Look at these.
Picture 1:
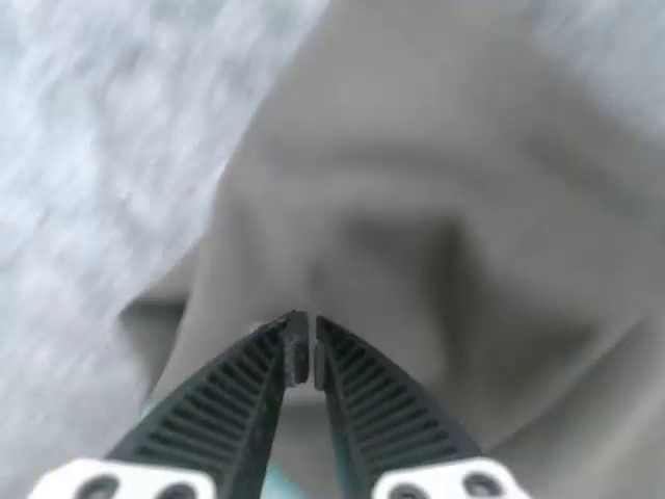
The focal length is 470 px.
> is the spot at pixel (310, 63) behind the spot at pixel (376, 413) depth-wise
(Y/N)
Y.
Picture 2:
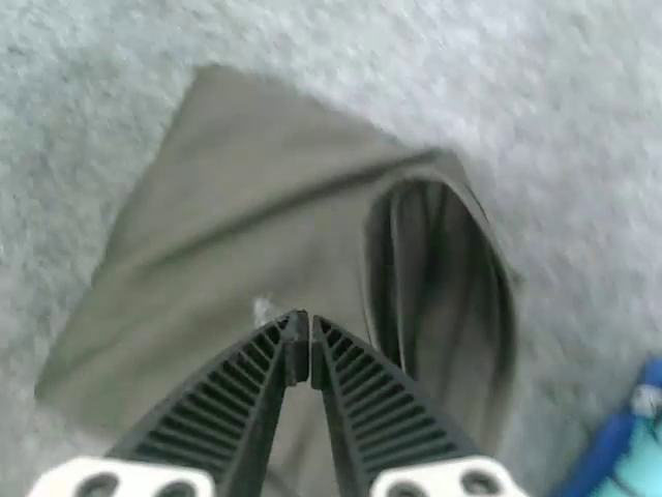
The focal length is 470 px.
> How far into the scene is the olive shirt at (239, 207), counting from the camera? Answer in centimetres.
I'd say 20.3 cm.
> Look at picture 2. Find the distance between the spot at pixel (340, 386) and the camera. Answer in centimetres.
I'd estimate 10.4 cm.
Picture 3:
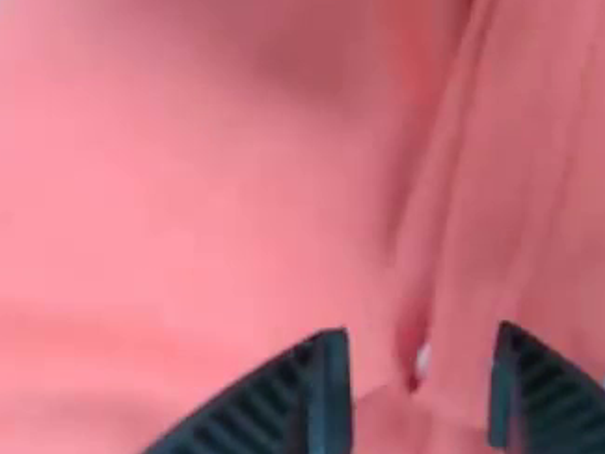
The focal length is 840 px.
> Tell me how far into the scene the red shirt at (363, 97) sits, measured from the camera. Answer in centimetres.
The camera is 16.5 cm from the red shirt at (363, 97).
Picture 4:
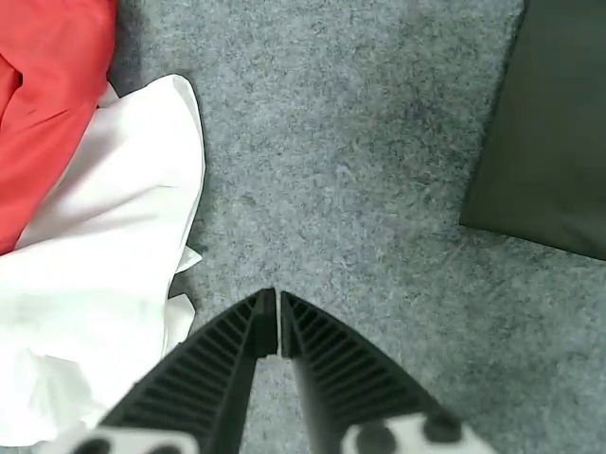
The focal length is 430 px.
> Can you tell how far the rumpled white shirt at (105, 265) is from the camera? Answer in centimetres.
About 23.5 cm.
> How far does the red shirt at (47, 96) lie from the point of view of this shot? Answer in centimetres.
22.6 cm from the camera.
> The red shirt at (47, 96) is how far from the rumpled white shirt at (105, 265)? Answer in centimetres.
About 9.4 cm apart.
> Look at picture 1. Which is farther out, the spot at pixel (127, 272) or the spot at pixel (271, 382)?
The spot at pixel (127, 272) is further away.
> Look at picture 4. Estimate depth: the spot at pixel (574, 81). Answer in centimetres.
Around 25.3 cm.
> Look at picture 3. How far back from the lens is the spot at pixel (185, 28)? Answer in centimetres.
It's 16.6 cm away.
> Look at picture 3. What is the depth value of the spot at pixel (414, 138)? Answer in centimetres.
About 16.6 cm from the camera.
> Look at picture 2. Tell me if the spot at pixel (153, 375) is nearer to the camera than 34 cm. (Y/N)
Y.
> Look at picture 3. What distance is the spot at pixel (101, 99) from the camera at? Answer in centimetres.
Somewhere near 17.4 cm.
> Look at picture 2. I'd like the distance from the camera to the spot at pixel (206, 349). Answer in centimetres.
Maybe 20.0 cm.
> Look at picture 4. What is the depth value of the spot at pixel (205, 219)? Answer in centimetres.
Estimated at 27.4 cm.
